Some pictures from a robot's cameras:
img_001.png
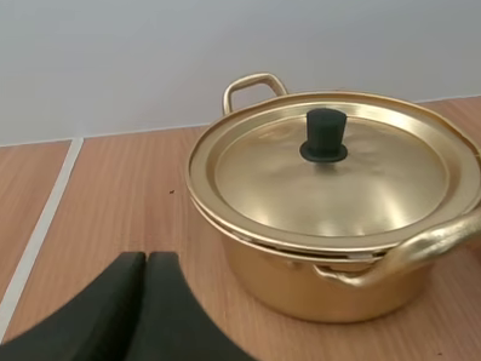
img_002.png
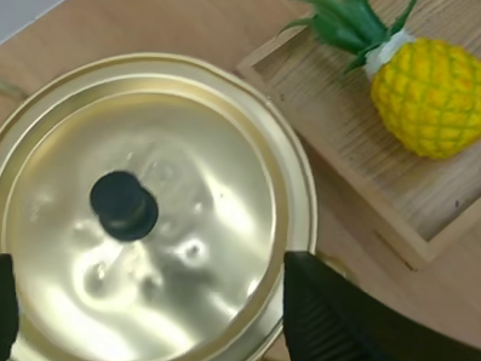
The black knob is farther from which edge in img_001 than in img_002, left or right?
left

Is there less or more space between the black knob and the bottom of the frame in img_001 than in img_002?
more

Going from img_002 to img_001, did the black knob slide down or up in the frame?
up

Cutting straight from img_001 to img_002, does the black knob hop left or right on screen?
left

